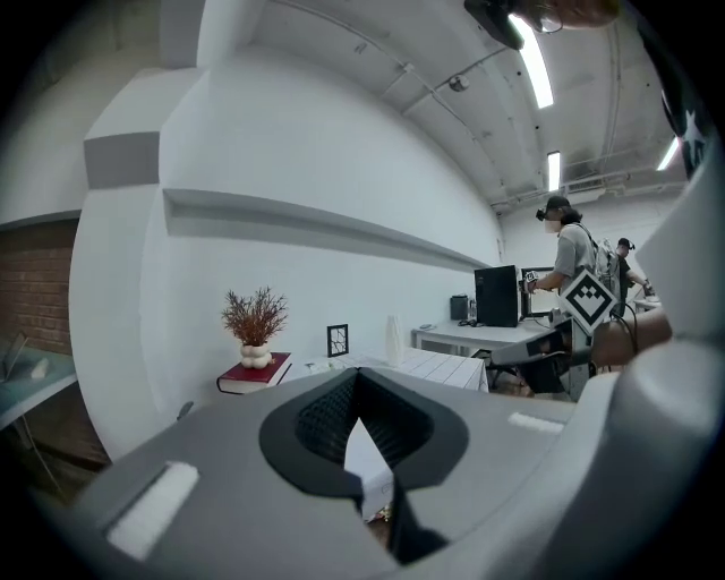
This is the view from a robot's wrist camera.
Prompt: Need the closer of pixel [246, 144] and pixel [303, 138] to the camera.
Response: Pixel [246, 144].

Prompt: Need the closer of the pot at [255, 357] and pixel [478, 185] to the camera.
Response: The pot at [255, 357].

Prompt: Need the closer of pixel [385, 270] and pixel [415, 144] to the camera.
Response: Pixel [385, 270].

